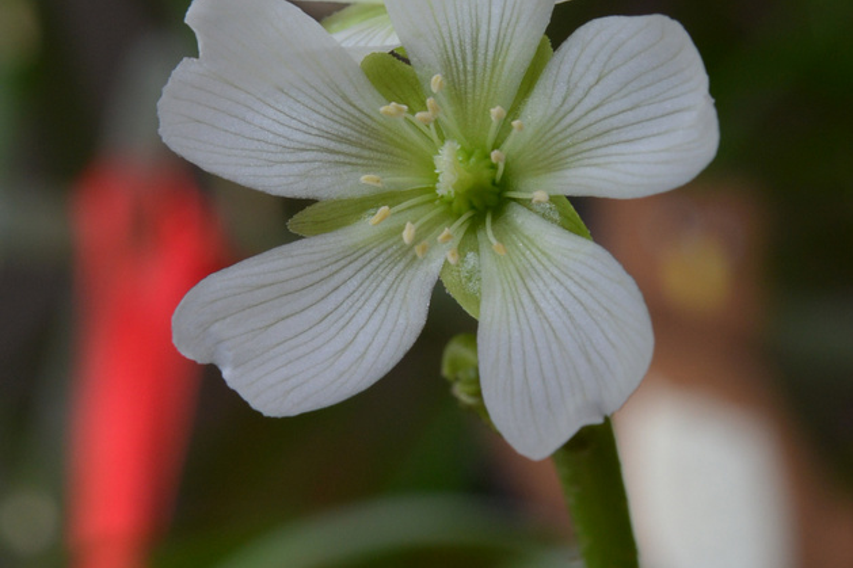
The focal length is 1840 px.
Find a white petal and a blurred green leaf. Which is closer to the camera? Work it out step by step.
White petal: at (311, 319), depth ≈ 7.1 cm
Blurred green leaf: at (308, 563), depth ≈ 15.9 cm
Compare the depths: 7.1 < 15.9
Closer: white petal
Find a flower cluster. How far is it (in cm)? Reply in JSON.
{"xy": [430, 109], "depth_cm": 7.5}
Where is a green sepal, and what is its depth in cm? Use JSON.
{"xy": [336, 213], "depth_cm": 7.8}
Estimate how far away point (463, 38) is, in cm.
7.2
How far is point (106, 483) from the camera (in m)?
0.191
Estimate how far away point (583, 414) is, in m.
0.063
